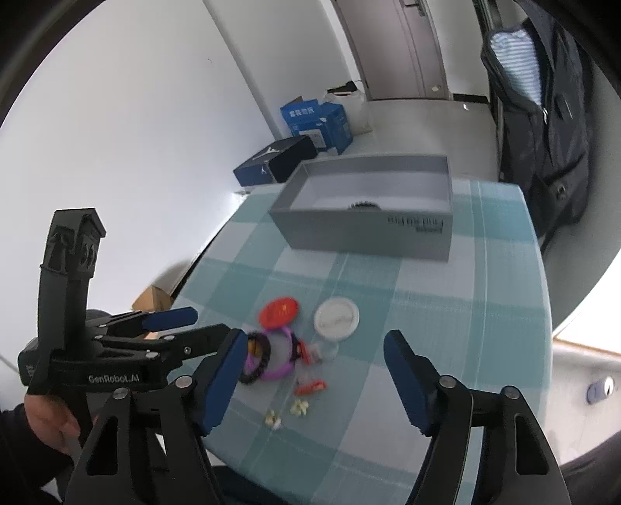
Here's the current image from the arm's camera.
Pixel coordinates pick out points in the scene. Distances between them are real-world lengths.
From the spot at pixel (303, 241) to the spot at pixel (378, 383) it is 170 millimeters.
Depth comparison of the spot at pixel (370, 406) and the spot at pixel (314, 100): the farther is the spot at pixel (314, 100).
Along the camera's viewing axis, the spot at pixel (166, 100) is 680 millimeters out.
